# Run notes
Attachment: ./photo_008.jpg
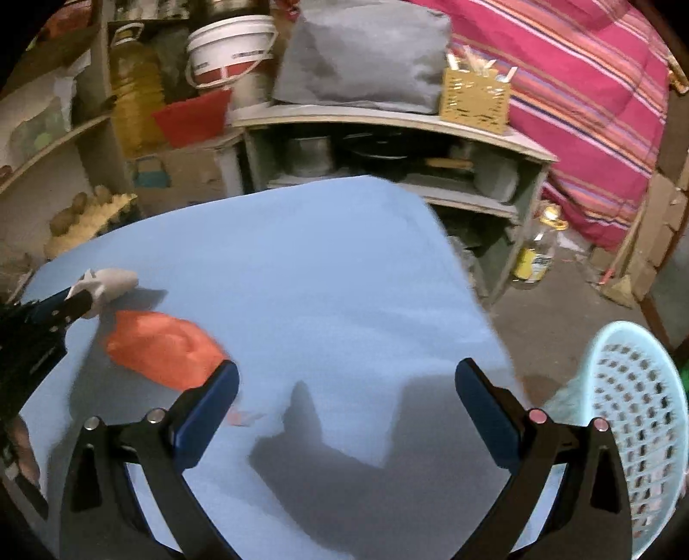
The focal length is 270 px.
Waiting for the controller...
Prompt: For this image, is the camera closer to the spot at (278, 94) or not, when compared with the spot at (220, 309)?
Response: no

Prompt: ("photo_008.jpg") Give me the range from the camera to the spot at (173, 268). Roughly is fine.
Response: approximately 239 mm

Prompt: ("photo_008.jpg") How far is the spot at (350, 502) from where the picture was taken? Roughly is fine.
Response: approximately 108 mm

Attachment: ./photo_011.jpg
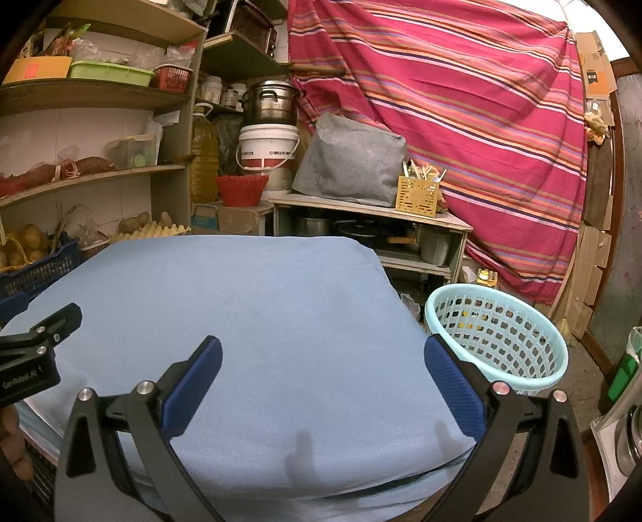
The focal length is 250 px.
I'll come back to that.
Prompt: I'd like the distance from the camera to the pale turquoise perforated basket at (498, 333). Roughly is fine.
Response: approximately 374 mm

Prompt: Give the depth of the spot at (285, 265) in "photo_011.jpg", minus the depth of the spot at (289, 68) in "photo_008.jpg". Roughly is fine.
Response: -98 mm

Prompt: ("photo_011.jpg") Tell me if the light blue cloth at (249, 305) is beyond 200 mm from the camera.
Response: yes

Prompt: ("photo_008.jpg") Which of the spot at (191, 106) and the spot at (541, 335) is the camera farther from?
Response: the spot at (541, 335)

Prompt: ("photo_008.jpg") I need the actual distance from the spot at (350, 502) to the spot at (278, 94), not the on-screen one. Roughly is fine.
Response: approximately 918 mm

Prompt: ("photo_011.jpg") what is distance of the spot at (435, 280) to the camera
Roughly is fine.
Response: approximately 1038 mm

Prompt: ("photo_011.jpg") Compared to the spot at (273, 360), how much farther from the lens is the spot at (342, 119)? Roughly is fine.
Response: approximately 682 mm

